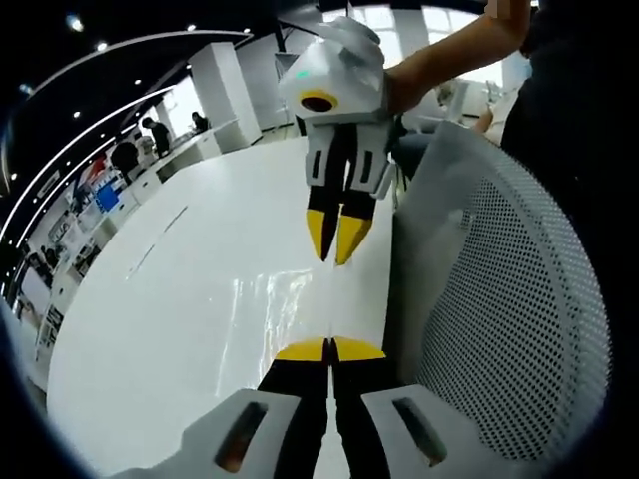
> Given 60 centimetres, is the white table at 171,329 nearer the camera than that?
yes
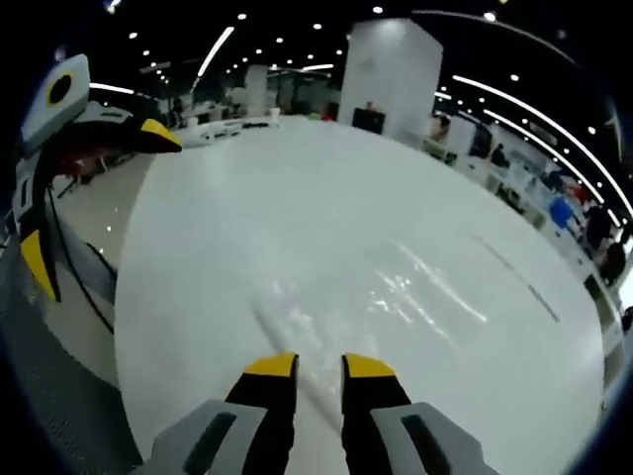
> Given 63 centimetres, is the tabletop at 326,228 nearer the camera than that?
yes
